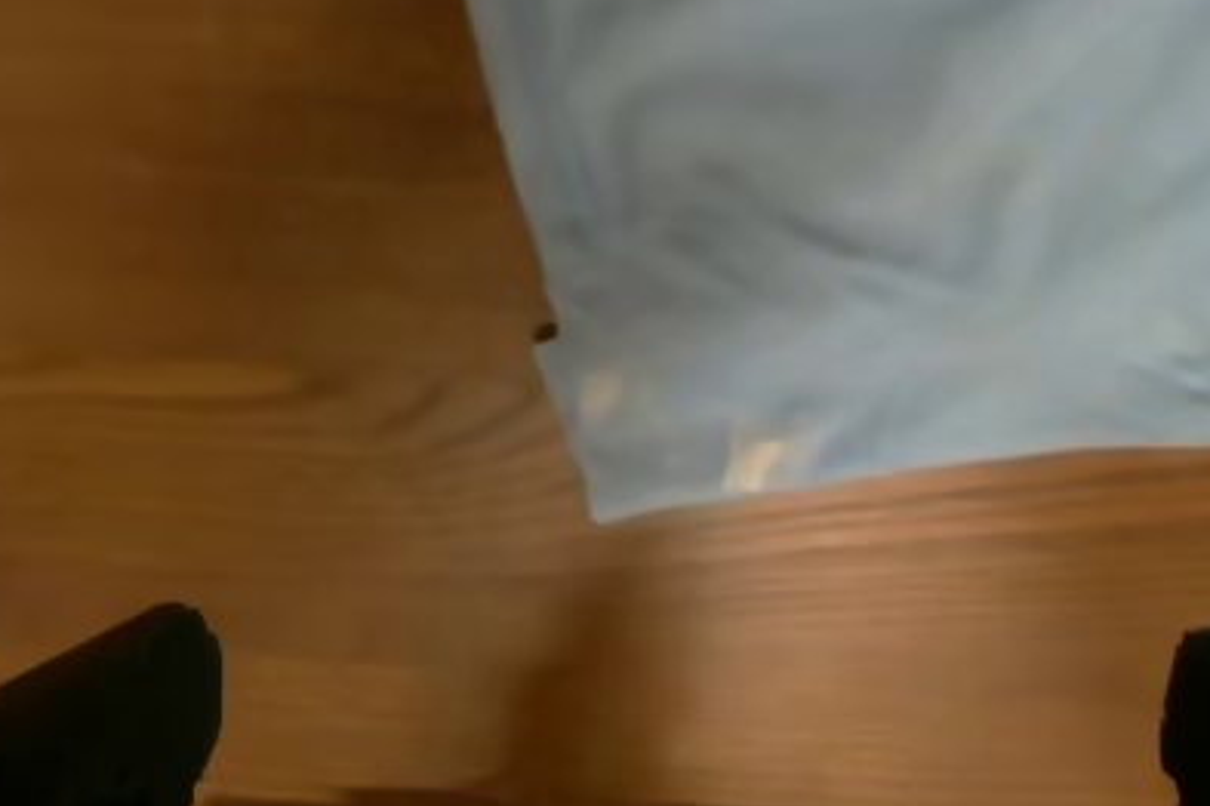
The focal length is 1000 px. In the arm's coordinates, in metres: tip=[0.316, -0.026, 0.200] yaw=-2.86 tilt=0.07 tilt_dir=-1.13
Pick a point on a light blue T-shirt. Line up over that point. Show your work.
Light blue T-shirt: pixel (1082, 90)
Spot straight below the gripper: (705, 151)
Gap right in the picture ≈ 0.107 m
Gap up in the picture ≈ 0.019 m
Picture right, in the arm's axes = (cos(yaw), sin(yaw)) = (cos(-2.86), sin(-2.86)) = (-0.961, -0.278)
Picture up, in the arm's axes = (-sin(yaw), cos(yaw)) = (0.278, -0.961)
Move = gap right × picture right + gap up × picture up = 0.107 × (-0.961, -0.278) + 0.019 × (0.278, -0.961) = (-0.098, -0.048) m
Target = tip + move = (0.316, -0.026) + (-0.098, -0.048) = (0.218, -0.074) m
Distance to move = √((-0.098)² + (-0.048)²) = 0.109 m
Lined up before the move (within 0.02 m)? 0.109 ≥ 0.02, so no
